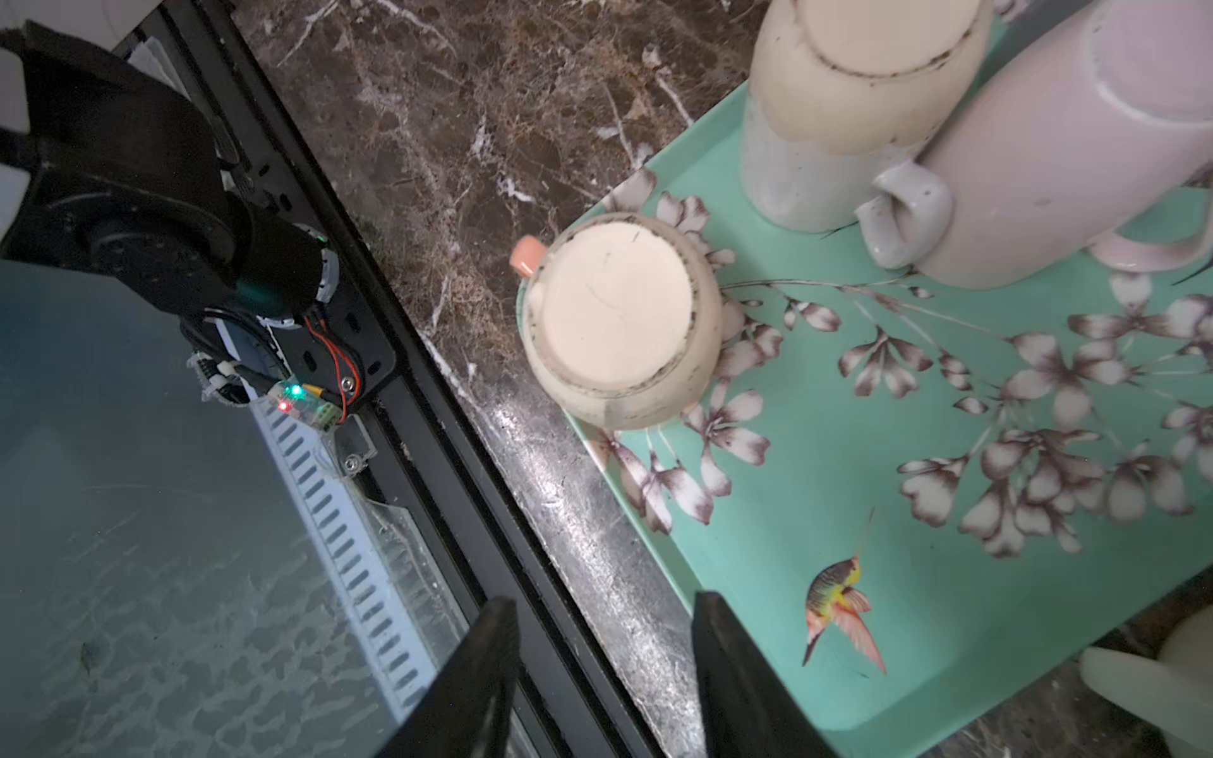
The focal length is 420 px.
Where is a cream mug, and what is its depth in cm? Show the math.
Pixel: (621, 304)
Opposite edges: (524, 349), (720, 294)
Span in the image = √((720 − 524)² + (349 − 294)²) = 204 px
Physical span ≈ 8.0 cm
Depth = focal length × physical span ÷ span in the image = 420 × 8.0 ÷ 204 = 16.5 cm
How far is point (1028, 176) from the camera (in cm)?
15.8
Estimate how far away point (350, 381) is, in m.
0.278
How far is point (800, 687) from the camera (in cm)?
22.0
